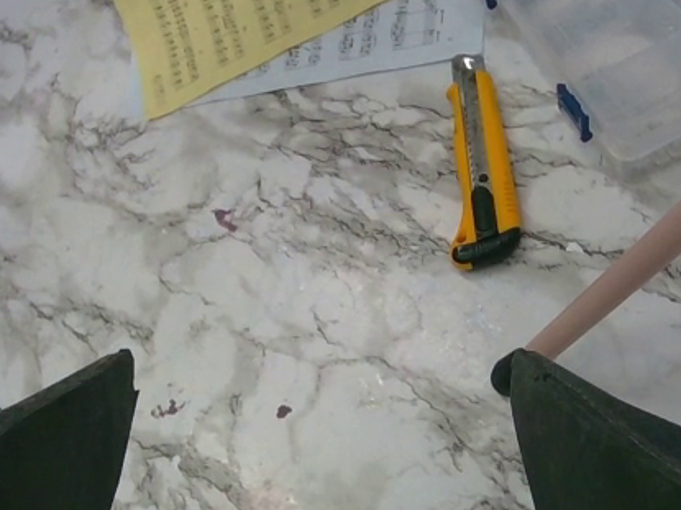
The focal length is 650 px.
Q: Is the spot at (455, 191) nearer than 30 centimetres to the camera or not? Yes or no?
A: no
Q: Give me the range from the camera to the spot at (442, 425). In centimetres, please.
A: 33.5 centimetres
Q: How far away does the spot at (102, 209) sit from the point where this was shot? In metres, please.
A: 0.502 metres
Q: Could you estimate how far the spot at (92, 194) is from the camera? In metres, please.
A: 0.514 metres
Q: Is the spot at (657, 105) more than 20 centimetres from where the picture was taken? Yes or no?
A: yes
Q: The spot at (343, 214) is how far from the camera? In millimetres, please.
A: 414 millimetres
